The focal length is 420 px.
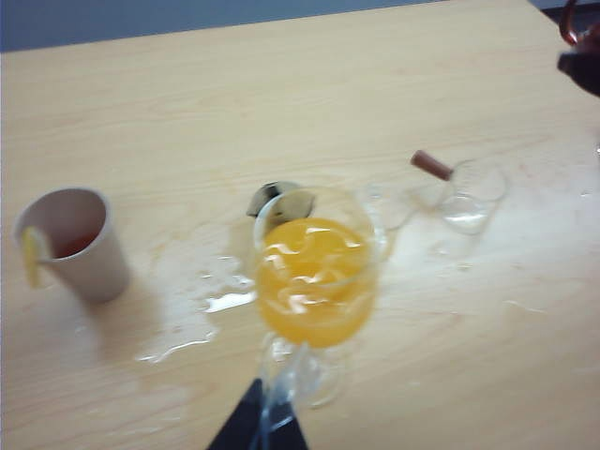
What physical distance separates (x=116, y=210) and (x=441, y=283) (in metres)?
0.358

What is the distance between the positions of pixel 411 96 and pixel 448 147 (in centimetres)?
11.3

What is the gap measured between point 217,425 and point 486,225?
1.134ft

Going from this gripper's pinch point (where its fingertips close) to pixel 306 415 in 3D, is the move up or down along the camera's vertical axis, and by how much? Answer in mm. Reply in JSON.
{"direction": "down", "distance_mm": 119}

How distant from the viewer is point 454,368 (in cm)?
38.1

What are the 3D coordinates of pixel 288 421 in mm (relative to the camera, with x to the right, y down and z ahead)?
(-4, 38, 82)

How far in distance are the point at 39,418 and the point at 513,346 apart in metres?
0.411

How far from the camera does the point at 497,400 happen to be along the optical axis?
14.40 inches

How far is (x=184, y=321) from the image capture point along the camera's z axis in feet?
1.306

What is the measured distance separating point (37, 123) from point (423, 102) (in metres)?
0.523

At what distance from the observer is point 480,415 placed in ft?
1.173

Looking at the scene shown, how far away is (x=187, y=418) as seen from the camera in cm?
34.8

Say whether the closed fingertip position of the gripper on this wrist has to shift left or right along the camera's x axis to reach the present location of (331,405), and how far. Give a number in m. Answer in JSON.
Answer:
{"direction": "right", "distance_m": 0.029}

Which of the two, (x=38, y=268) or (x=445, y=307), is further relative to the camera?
(x=445, y=307)

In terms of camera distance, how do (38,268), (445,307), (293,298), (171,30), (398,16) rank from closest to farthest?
(293,298) < (38,268) < (445,307) < (171,30) < (398,16)

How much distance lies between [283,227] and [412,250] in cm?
23.5

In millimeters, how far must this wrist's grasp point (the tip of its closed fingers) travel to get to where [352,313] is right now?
141

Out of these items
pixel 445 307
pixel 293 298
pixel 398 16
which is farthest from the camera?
pixel 398 16

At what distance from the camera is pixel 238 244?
45.3cm

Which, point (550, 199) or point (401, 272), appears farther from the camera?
point (550, 199)

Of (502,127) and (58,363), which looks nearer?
(58,363)

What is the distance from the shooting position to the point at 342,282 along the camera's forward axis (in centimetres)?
23.0

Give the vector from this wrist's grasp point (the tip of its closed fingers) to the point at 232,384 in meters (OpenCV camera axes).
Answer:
(-0.055, 0.098, 0.270)

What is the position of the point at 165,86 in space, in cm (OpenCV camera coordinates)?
(-20.4, -20.0, 61.3)

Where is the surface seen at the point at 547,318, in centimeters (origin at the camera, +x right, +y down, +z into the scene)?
(23.3, 8.9, 41.5)

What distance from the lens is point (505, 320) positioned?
0.412 meters

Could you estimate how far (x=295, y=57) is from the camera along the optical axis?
26.43 inches
